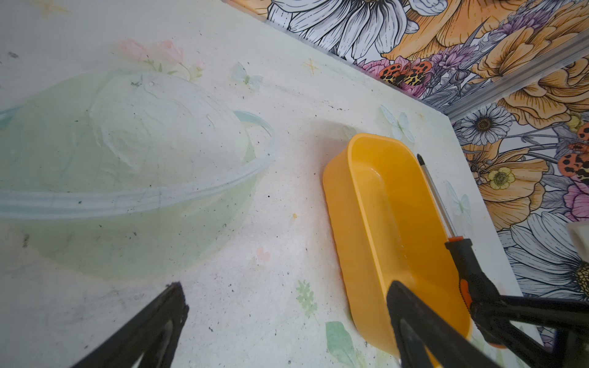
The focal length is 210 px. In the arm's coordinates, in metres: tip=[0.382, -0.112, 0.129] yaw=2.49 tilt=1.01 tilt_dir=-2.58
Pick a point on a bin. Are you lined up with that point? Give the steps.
Bin: pixel (375, 204)
Going straight down, the gripper lands at: (222, 291)
Offset right in the picture ~ 0.233 m
Offset up in the picture ~ 0.113 m
Picture right, in the arm's axes = (cos(yaw), sin(yaw)) = (cos(2.49), sin(2.49)) = (-0.795, 0.606)
Picture up, in the arm's axes = (-sin(yaw), cos(yaw)) = (-0.606, -0.795)
Move = offset right * picture right + offset up * picture up = 0.233 * (-0.795, 0.606) + 0.113 * (-0.606, -0.795) = (-0.254, 0.051) m
New position = tip + move = (0.382, -0.112) + (-0.254, 0.051) = (0.128, -0.061) m
Length of the move = sqrt((-0.254)**2 + 0.051**2) = 0.259 m
Lined up (within 0.02 m)? 0.259 >= 0.02, so no
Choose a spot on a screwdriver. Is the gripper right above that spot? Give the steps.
Screwdriver: pixel (465, 261)
Going straight down, the gripper lands at: (222, 291)
Offset right in the picture ~ 0.234 m
Offset up in the picture ~ 0.024 m
Picture right, in the arm's axes = (cos(yaw), sin(yaw)) = (cos(2.49), sin(2.49)) = (-0.795, 0.606)
Picture up, in the arm's axes = (-sin(yaw), cos(yaw)) = (-0.606, -0.795)
Move = offset right * picture right + offset up * picture up = 0.234 * (-0.795, 0.606) + 0.024 * (-0.606, -0.795) = (-0.201, 0.123) m
New position = tip + move = (0.382, -0.112) + (-0.201, 0.123) = (0.181, 0.011) m
Length of the move = sqrt((-0.201)**2 + 0.123**2) = 0.236 m
Lined up (within 0.02 m)? 0.236 >= 0.02, so no
